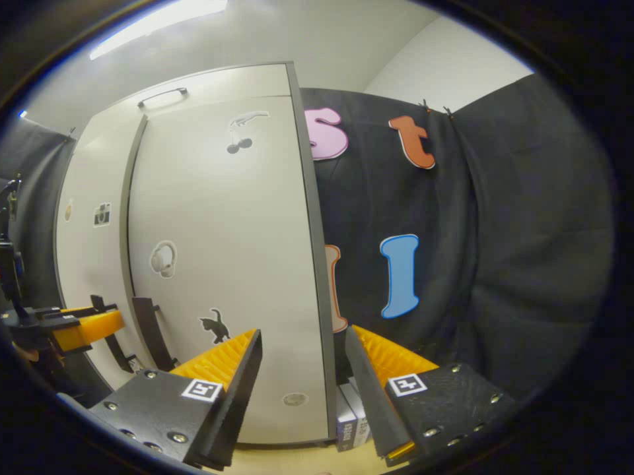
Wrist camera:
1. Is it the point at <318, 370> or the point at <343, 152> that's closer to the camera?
point at <318, 370>
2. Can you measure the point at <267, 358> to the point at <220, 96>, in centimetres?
46.8
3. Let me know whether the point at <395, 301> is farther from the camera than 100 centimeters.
No.
